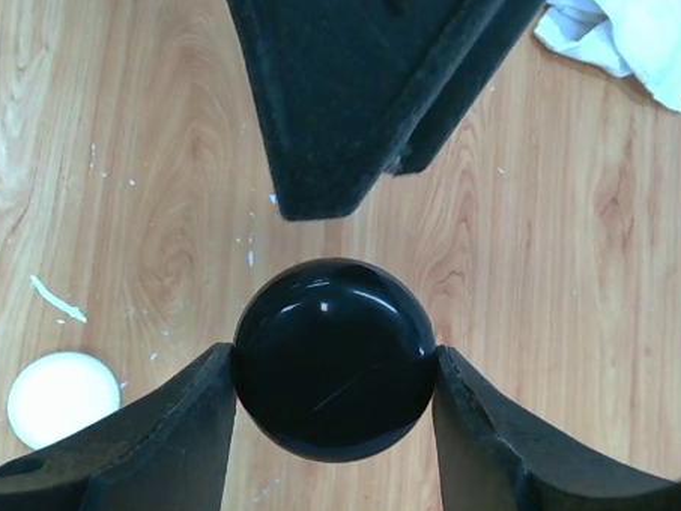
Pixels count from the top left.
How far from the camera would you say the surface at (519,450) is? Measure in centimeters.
8.2 centimeters.
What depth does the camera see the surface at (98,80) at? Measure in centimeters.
Roughly 32.1 centimeters.
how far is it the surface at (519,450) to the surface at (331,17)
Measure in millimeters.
68 millimeters
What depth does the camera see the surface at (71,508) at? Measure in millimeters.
Depth: 61 millimeters.
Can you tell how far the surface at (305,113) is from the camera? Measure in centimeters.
I'd estimate 9.2 centimeters.
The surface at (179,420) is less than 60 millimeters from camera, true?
No.
